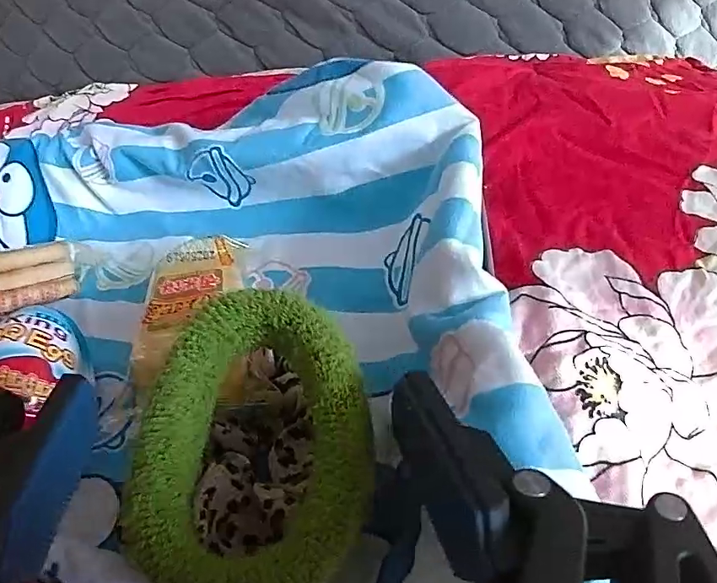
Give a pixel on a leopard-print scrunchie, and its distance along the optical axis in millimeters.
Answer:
(245, 473), 135 millimeters

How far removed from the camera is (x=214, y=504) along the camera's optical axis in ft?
0.410

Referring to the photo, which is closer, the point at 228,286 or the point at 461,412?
the point at 461,412

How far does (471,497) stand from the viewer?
8.2cm

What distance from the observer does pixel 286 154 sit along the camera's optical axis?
0.238m

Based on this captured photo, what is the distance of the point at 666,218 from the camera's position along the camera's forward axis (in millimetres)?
224

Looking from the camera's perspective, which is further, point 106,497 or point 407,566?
point 106,497

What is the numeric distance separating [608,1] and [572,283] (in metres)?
0.358

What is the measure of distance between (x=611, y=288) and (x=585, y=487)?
126 millimetres

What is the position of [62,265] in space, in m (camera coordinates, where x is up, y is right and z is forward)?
(0.010, -0.130, 0.203)

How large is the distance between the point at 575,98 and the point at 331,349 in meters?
0.264

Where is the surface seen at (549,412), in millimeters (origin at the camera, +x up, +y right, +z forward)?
(-29, 46, 116)

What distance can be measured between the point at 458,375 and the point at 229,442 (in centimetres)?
6.6

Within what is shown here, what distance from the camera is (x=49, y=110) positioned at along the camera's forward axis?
36.8 cm

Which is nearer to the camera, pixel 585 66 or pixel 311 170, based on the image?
pixel 311 170

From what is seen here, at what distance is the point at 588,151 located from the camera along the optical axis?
0.870 feet

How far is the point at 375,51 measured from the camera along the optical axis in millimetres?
442

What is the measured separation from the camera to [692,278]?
0.200m

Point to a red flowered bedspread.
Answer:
(633,178)
